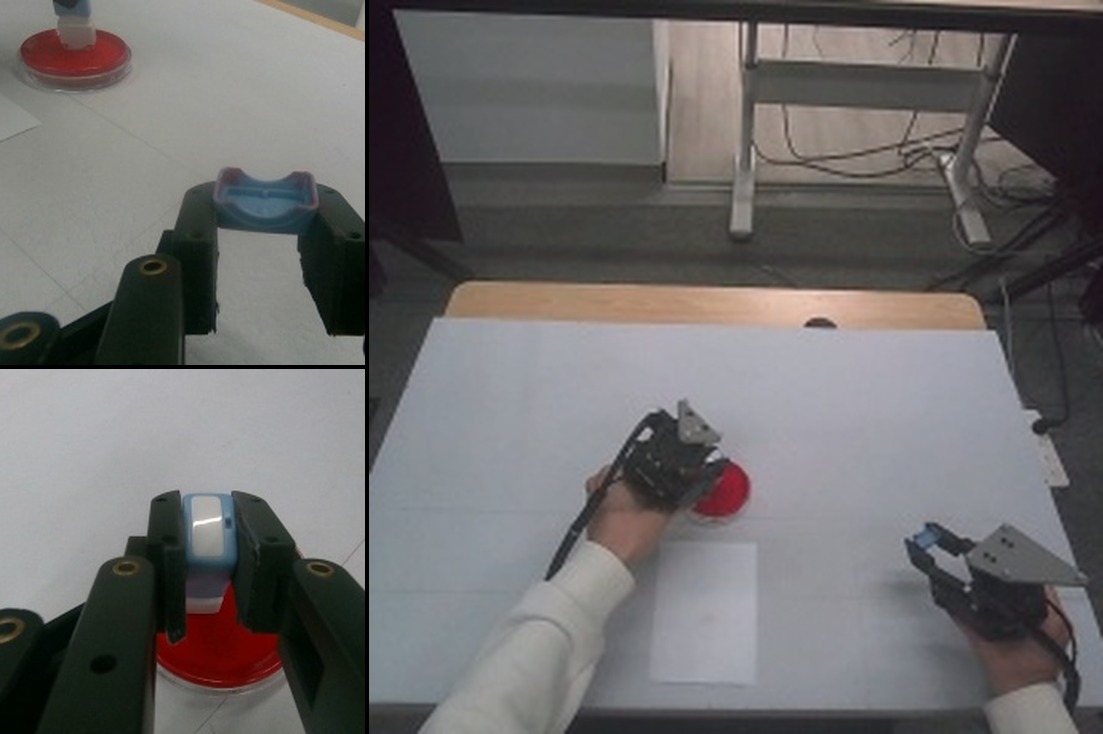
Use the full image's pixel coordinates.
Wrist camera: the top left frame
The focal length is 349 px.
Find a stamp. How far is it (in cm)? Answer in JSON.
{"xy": [76, 23], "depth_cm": 24.1}
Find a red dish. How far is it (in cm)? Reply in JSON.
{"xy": [76, 56], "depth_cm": 25.3}
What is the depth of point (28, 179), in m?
0.182
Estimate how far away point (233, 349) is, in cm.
13.6
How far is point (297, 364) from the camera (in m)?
0.135
